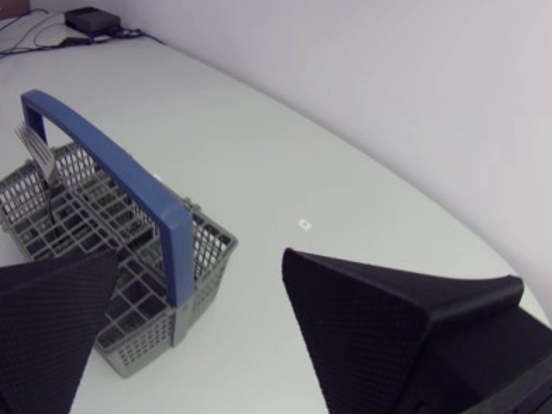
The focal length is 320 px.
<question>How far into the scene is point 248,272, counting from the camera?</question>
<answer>It's about 39.5 centimetres away.</answer>
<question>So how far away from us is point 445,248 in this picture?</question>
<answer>Looks like 51.6 centimetres.</answer>
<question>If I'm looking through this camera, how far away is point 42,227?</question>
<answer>22.9 centimetres from the camera.</answer>
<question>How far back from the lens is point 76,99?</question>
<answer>Roughly 55.1 centimetres from the viewpoint.</answer>
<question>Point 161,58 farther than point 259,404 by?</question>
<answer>Around 47.1 centimetres, I think.</answer>
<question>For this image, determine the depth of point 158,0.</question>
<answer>Point 158,0 sits about 76.1 centimetres away.</answer>
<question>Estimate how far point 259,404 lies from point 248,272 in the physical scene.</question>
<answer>Looks like 16.6 centimetres.</answer>
